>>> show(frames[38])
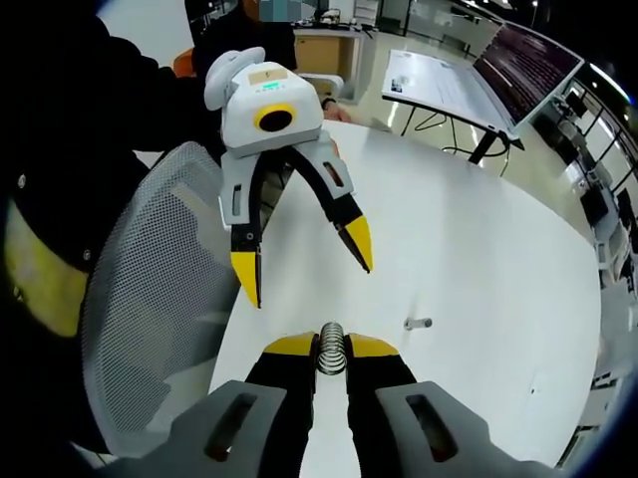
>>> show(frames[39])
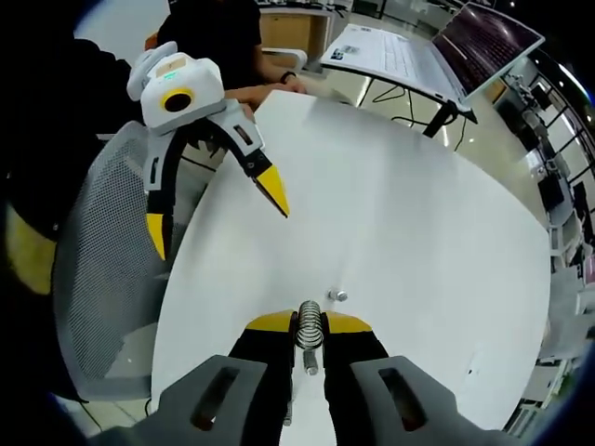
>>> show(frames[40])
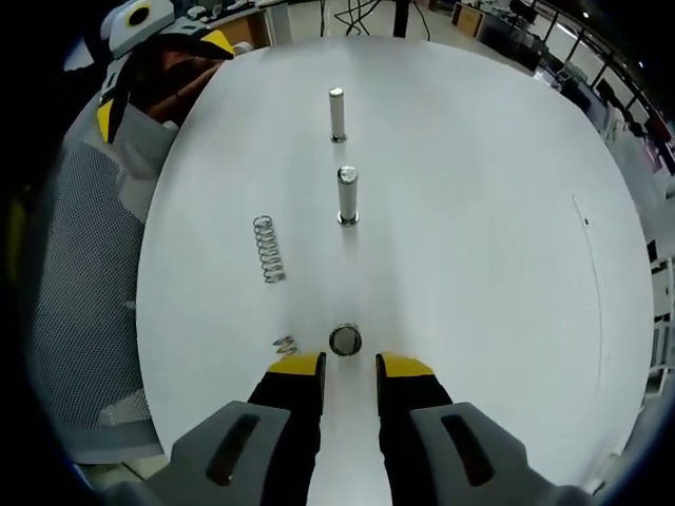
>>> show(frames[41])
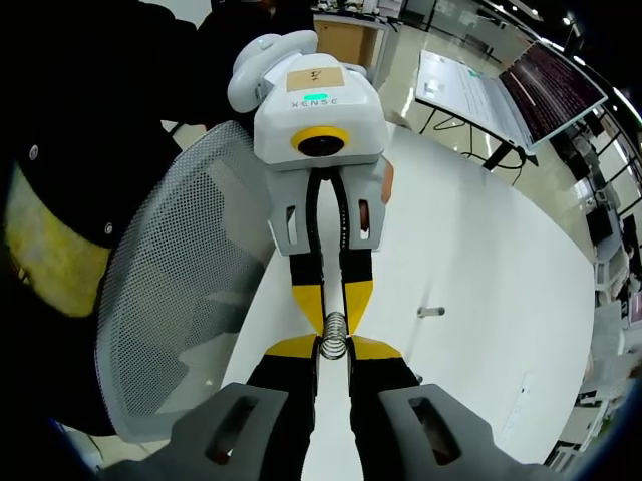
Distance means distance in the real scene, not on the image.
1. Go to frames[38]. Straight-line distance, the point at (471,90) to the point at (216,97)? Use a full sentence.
Measured point to point, the point at (471,90) and the point at (216,97) are 48.6 centimeters apart.
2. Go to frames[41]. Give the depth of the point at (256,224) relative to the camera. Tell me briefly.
The depth of the point at (256,224) is 29.3 centimeters.
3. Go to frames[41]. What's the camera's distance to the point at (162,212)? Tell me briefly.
The point at (162,212) is at a depth of 16.8 centimeters.
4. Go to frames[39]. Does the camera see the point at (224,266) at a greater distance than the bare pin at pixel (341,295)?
yes
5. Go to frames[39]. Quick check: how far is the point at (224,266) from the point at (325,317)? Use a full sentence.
The direct distance between the point at (224,266) and the point at (325,317) works out to 19.5 centimeters.
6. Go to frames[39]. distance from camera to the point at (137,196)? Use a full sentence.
From where the picture was taken, the point at (137,196) is about 19.8 centimeters away.
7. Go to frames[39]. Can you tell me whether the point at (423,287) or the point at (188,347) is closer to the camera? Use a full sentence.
Of the point at (188,347) and the point at (423,287), the one nearer the lens is the point at (188,347).
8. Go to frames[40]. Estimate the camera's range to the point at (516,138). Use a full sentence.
Seen from the camera, the point at (516,138) lies at a depth of 21.0 centimeters.
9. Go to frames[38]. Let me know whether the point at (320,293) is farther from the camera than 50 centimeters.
no
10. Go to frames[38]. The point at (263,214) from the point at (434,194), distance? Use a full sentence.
Between the point at (263,214) and the point at (434,194), the distance is 29.9 centimeters.
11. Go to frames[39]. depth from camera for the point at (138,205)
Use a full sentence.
The z-distance from the camera to the point at (138,205) is 20.5 centimeters.
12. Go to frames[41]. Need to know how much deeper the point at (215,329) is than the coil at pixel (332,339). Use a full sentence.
The front-to-back separation from the coil at pixel (332,339) back to the point at (215,329) is 15.3 centimeters.
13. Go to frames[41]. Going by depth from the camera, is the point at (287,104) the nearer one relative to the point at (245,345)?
yes
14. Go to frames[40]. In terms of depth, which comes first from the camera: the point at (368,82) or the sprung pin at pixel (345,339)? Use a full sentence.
Of the point at (368,82) and the sprung pin at pixel (345,339), the shallower in depth is the sprung pin at pixel (345,339).
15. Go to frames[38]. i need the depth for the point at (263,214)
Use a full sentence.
Along the camera's viewing axis, the point at (263,214) is 32.2 centimeters out.
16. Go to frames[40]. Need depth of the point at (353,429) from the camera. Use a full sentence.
From where the picture was taken, the point at (353,429) is about 12.9 centimeters away.
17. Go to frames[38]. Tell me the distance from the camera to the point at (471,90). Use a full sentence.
The z-distance from the camera to the point at (471,90) is 28.5 centimeters.
